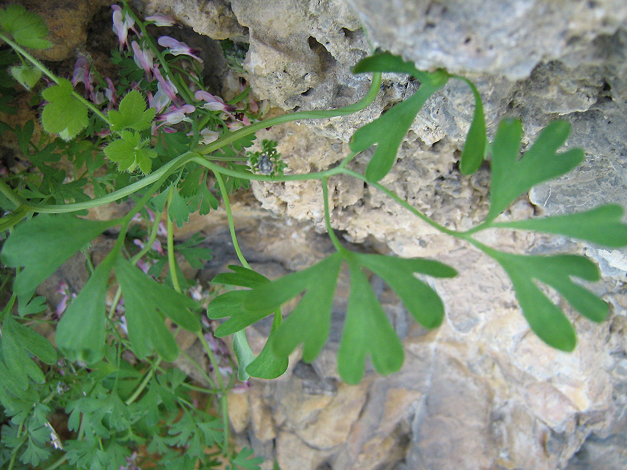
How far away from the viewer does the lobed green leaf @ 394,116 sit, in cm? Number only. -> 11.1
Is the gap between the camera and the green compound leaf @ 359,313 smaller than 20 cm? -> Yep
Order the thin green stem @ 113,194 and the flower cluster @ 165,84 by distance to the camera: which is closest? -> thin green stem
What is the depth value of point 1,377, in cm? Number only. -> 12.9
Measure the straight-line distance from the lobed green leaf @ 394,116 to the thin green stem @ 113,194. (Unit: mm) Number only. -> 64
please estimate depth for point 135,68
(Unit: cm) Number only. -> 15.0
